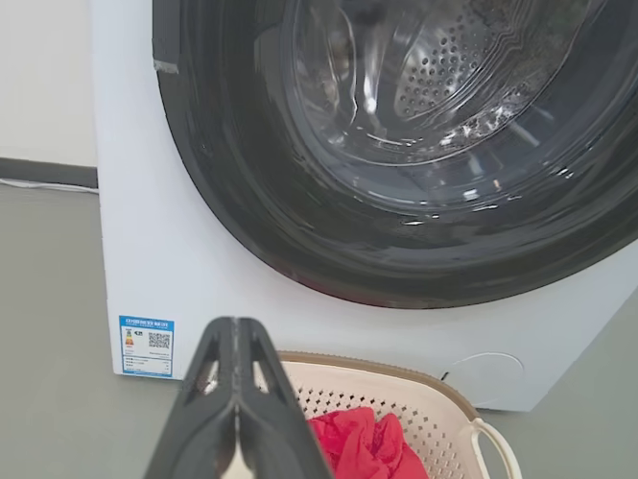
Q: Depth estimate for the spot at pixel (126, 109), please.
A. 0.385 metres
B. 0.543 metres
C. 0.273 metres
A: A.
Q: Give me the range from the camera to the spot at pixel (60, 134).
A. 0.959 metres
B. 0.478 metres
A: A.
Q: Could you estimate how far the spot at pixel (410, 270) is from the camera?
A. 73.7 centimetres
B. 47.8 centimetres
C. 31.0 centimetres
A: B.
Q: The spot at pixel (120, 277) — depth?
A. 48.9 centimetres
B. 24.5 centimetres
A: A.
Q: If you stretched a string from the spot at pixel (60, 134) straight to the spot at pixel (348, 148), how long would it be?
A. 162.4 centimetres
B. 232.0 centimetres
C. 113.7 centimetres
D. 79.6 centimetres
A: D.
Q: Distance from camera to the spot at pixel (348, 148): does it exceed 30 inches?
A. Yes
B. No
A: B.
